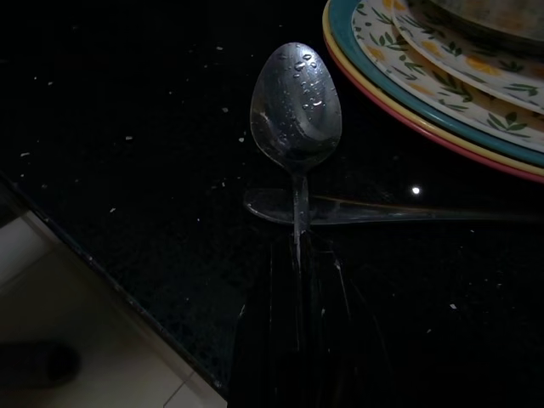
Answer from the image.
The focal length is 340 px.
Give the depth of the spot at (303, 213) relative to the camera. Somewhere near 13.1 centimetres.
Give the depth of the wet spoon at pixel (296, 120) relative to the camera. Somewhere near 14.1 centimetres.
Give the depth of the spot at (98, 331) relative to the camera. Somewhere near 82.0 centimetres.
Give the depth of the spot at (242, 143) relative to the camera. Somewhere near 17.6 centimetres.
Give the depth of the spot at (531, 86) relative to the camera. Somewhere near 17.2 centimetres.
Give the depth of the spot at (478, 61) relative to the camera. Somewhere near 18.2 centimetres.
